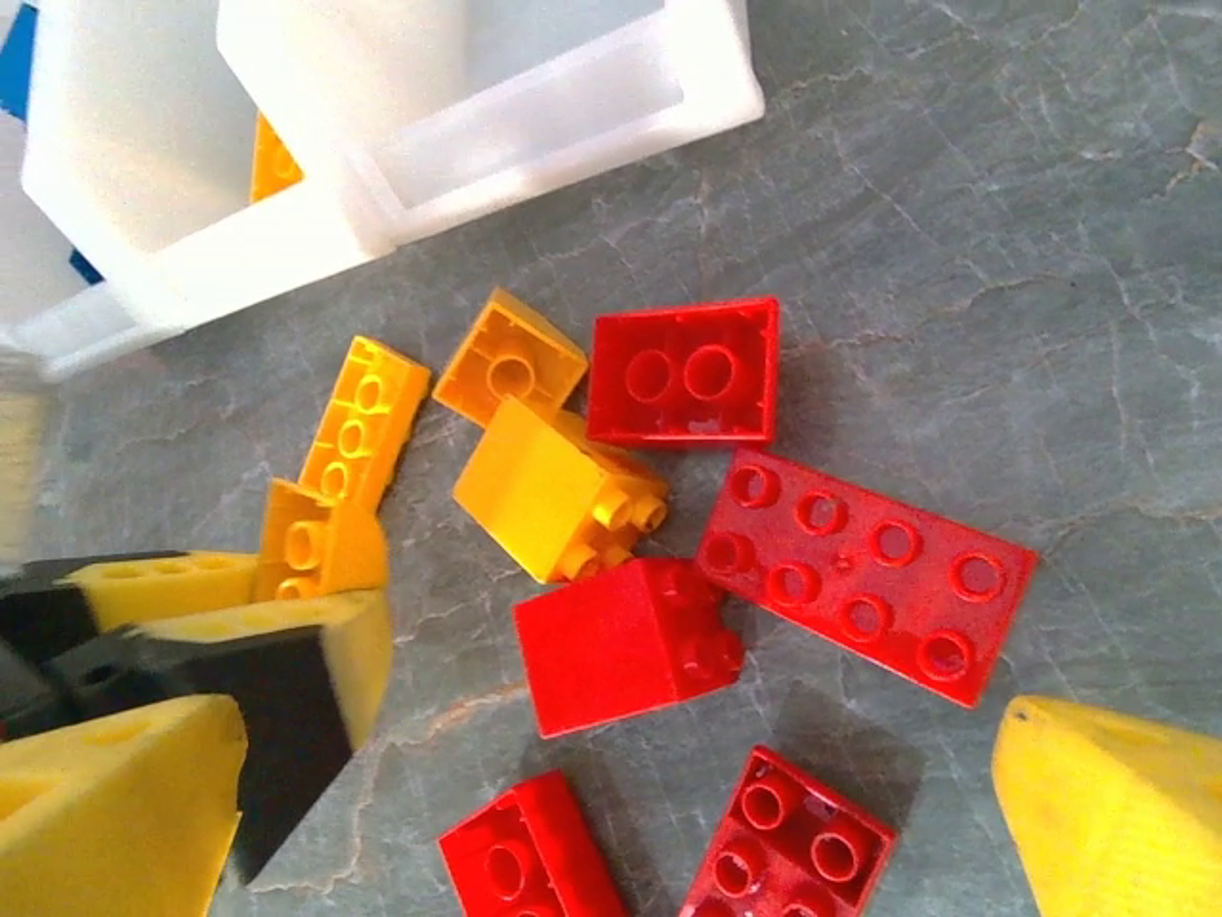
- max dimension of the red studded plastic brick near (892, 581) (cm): 6
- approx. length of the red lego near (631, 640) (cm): 5
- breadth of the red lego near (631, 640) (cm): 3
